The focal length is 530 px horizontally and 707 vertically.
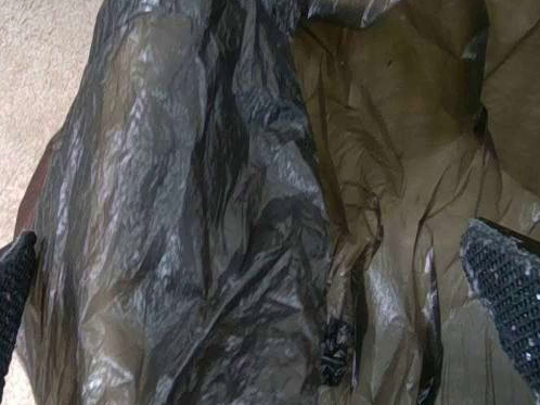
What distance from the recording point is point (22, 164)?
16.86 inches

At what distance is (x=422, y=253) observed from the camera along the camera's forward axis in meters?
0.346

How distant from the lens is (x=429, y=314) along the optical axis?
34.5cm

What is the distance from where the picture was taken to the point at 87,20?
0.476 metres

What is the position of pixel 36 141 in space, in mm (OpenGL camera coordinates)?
(-201, 39, -435)

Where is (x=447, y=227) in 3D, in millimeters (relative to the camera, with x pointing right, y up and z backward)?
(104, -11, -328)

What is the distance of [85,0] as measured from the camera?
48.4 cm

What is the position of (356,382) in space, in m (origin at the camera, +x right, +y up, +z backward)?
(0.052, -0.084, -0.337)

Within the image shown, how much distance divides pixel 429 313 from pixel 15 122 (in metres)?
0.354

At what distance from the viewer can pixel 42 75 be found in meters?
0.458

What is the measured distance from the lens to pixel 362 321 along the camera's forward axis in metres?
0.346

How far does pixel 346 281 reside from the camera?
1.118 ft

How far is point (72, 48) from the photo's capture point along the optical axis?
1.528 feet
